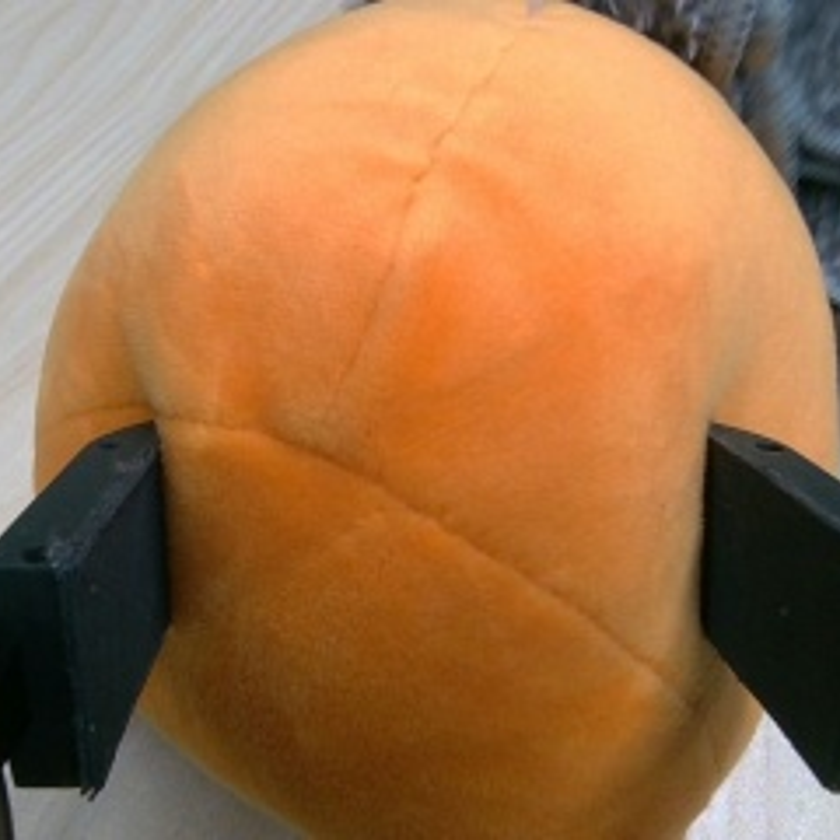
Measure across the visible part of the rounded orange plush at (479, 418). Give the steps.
Physical size ≈ 11.1 cm
Edge pixels: (40, 418), (834, 418)
Size in pixels = 834 - 40 = 794 px
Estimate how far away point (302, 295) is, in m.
0.081
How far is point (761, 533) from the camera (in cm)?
7.7
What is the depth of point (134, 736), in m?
0.137
